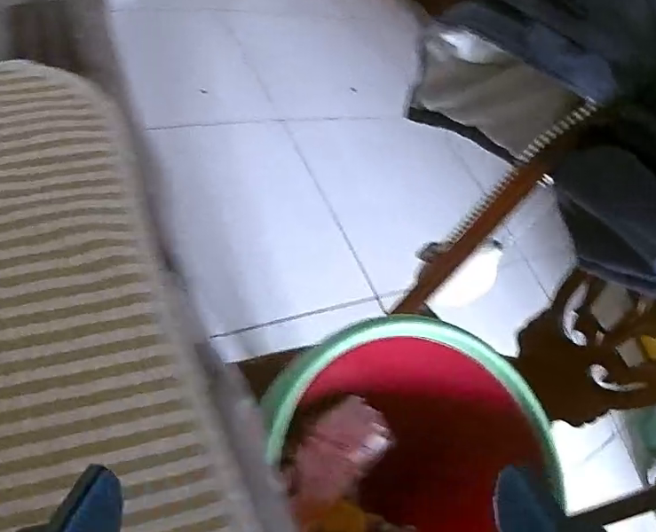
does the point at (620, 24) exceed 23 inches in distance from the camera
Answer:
no
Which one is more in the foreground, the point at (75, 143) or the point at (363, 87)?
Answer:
the point at (75, 143)
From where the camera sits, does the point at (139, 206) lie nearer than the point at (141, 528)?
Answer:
no
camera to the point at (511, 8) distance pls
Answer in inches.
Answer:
18 inches
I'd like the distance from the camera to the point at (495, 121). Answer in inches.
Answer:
22 inches
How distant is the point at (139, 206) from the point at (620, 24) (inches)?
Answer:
16 inches
